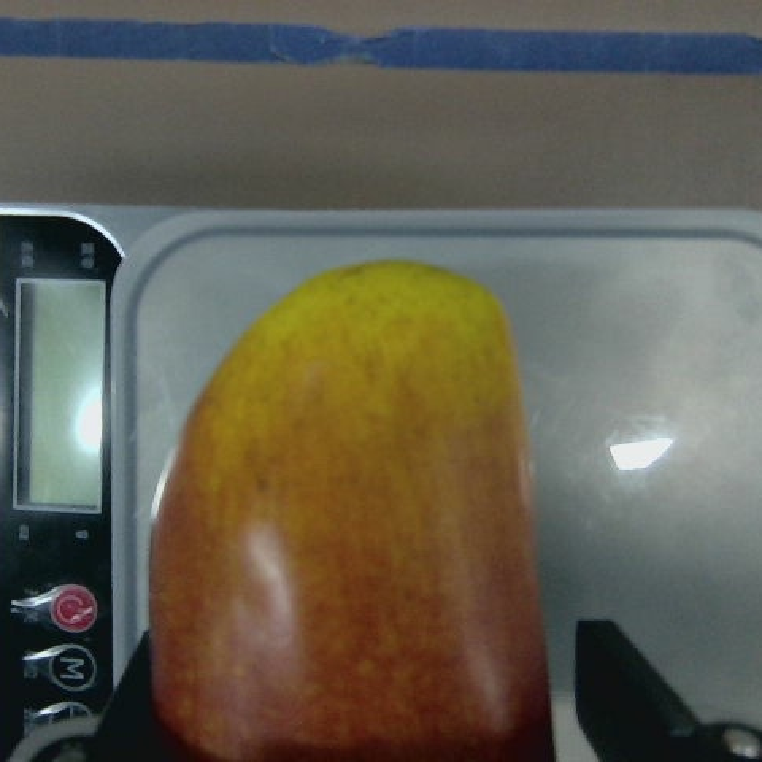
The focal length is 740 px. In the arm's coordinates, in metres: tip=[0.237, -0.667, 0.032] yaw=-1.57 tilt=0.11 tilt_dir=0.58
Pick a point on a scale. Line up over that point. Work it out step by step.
Scale: pixel (665, 326)
Going straight down, the gripper lands at: (375, 647)
Error right in the image ≈ 0.059 m
Error up in the image ≈ 0.068 m
Image right, in the arm's axes = (cos(yaw), sin(yaw)) = (cos(-1.57), sin(-1.57)) = (0.001, -1.000)
Image up, in the arm's axes = (-sin(yaw), cos(yaw)) = (1.000, 0.001)
Move = error right × image right + error up × image up = 0.059 × (0.001, -1.000) + 0.068 × (1.000, 0.001) = (0.068, -0.059) m
Target = tip + move = (0.237, -0.667) + (0.068, -0.059) = (0.305, -0.726) m
Length of the move = √(0.068² + (-0.059)²) = 0.090 m
Lined up before moving (within 0.02 m)? 0.090 ≥ 0.02, so no
